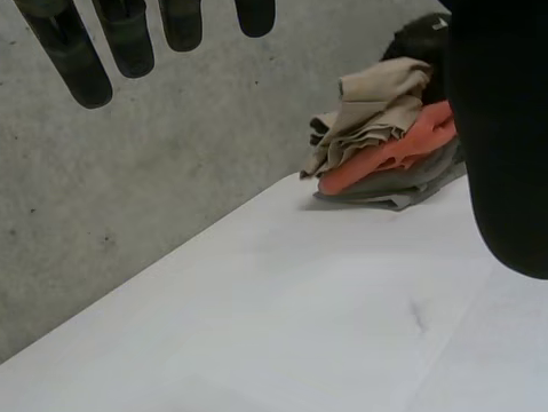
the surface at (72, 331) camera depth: 618 mm
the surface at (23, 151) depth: 634 mm
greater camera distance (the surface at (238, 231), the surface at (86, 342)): the surface at (238, 231)
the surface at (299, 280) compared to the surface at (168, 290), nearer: the surface at (299, 280)
